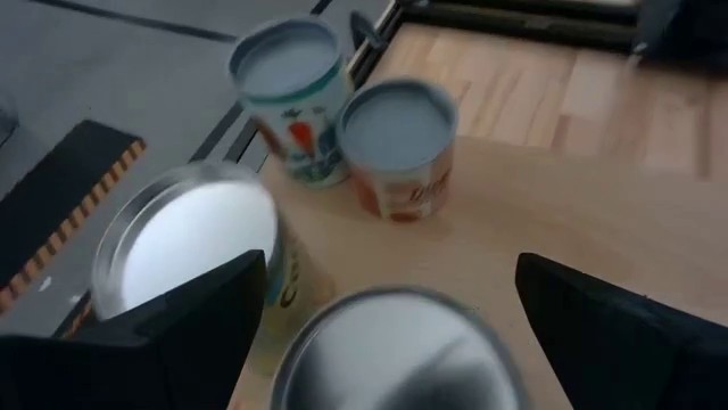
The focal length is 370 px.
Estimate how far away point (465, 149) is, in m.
0.250
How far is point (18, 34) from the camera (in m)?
1.971
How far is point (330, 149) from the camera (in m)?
0.222
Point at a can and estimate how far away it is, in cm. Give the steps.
Pixel: (398, 120)
Endpoints: (396, 79), (396, 220)
Size in the image = 220 - 79 = 141 px
Physical size ≈ 8.2 cm
Depth = focal length * physical size / size in the image = 370 * 8.2 / 141 = 21.5 cm
